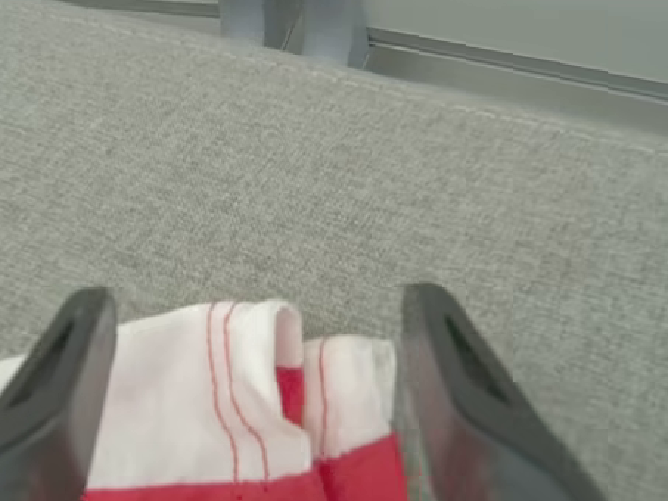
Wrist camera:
[INFO] true distance the spot at (566, 237) to the spot at (28, 145): 13cm
[INFO] true distance the spot at (188, 260) to the spot at (615, 320): 9cm
[INFO] true distance the spot at (460, 21) to the spot at (70, 90): 35cm
[INFO] extra camera distance the spot at (70, 90) compared to the spot at (615, 320): 5cm
